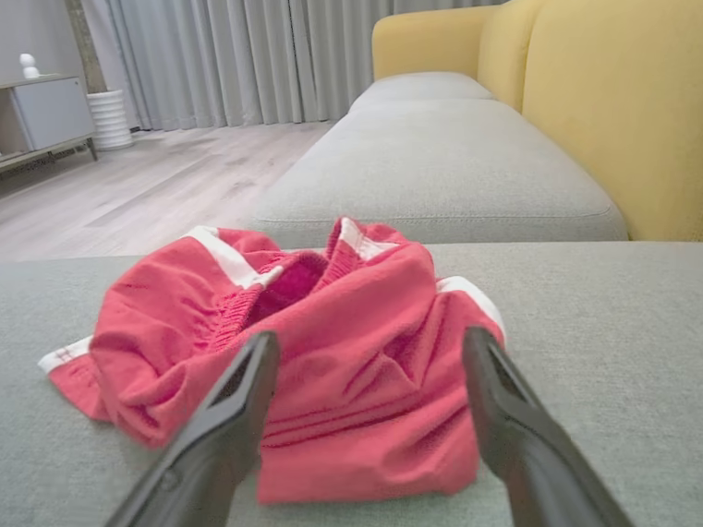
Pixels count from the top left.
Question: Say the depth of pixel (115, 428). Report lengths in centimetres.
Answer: About 23.1 centimetres.

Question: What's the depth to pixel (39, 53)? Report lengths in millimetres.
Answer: About 2947 millimetres.

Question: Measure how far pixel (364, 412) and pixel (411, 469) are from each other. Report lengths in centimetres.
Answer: About 3.1 centimetres.

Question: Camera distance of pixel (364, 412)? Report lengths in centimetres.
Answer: About 19.1 centimetres.

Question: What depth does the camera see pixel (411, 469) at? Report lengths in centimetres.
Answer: About 17.4 centimetres.

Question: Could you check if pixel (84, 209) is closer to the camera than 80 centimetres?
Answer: No.

